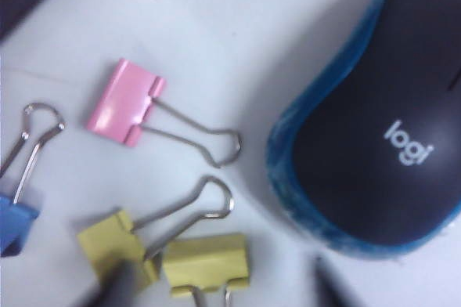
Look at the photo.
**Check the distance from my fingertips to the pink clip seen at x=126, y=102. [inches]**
approximately 2.4 inches

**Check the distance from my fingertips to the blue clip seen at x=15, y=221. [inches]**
approximately 2.8 inches

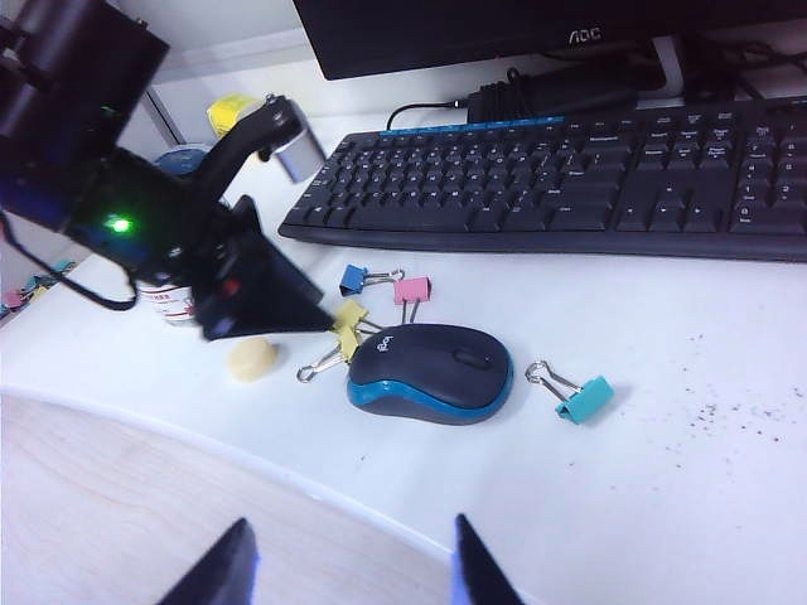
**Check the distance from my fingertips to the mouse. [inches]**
approximately 8.3 inches

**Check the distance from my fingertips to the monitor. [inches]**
approximately 17.4 inches

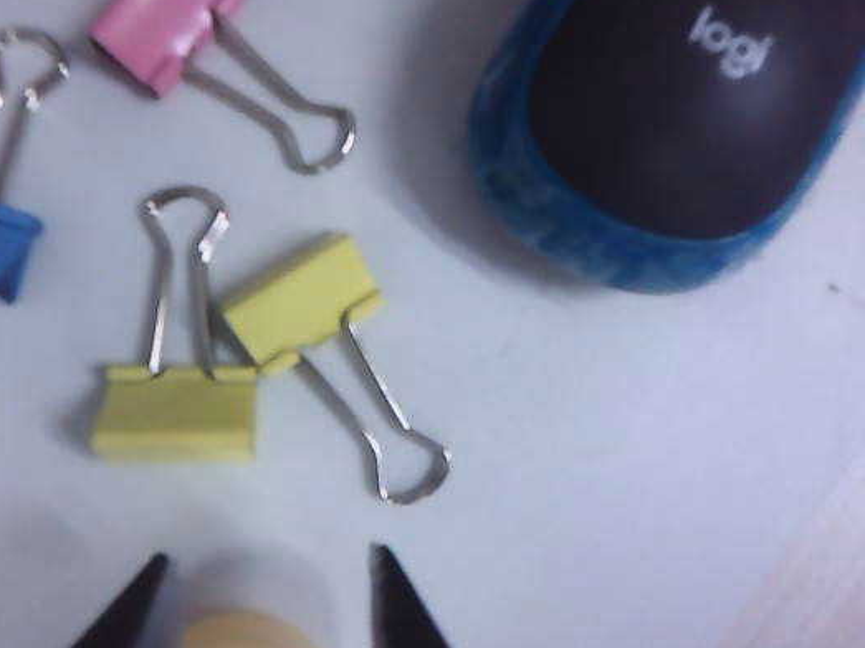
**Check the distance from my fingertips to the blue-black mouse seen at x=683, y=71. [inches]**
approximately 3.5 inches

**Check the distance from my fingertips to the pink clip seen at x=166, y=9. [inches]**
approximately 3.8 inches

